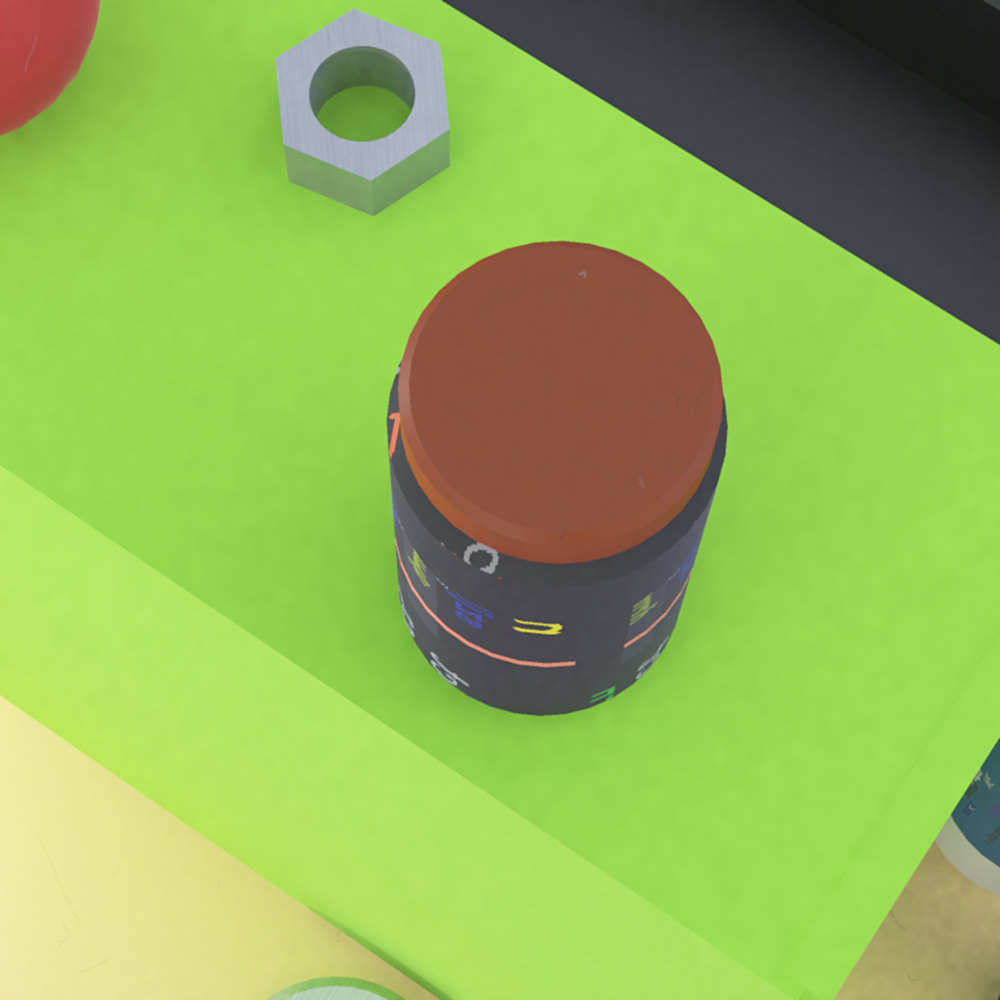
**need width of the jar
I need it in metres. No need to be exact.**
around 0.06 m

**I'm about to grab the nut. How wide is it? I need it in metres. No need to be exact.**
around 0.04 m

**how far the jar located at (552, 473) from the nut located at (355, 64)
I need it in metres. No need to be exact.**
around 0.19 m

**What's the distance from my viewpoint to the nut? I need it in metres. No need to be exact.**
around 0.63 m

